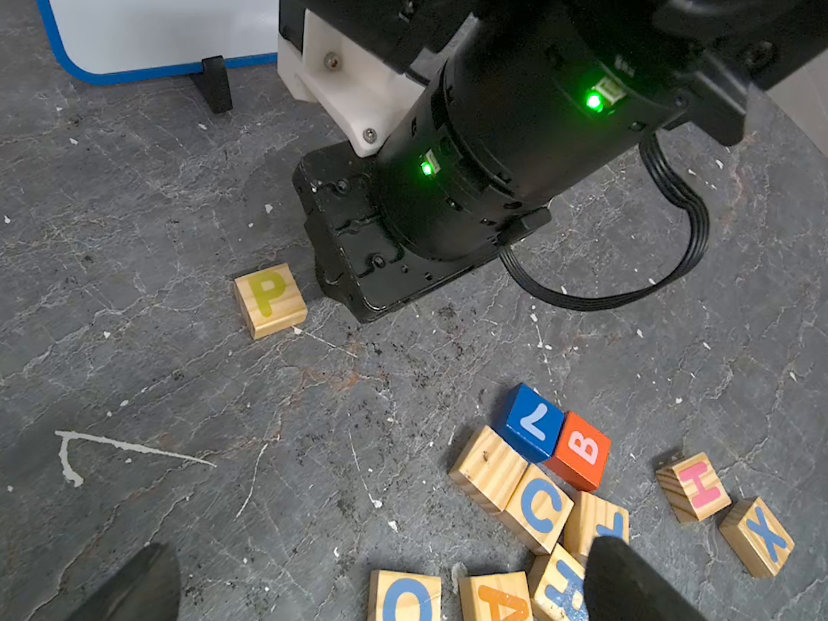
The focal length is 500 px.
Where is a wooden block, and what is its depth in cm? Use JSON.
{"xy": [274, 306], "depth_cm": 25.9}
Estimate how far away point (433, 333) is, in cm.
29.9
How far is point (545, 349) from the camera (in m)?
0.32
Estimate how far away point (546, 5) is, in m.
0.12
